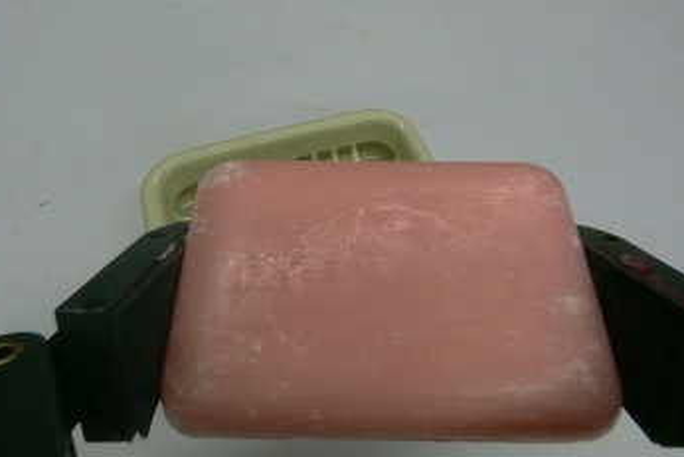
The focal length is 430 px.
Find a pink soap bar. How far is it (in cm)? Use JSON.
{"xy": [388, 317], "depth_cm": 7.0}
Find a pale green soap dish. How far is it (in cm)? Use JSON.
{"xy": [362, 135], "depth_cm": 20.1}
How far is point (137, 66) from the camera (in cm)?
25.1
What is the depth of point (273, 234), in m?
0.078
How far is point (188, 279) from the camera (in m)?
0.076
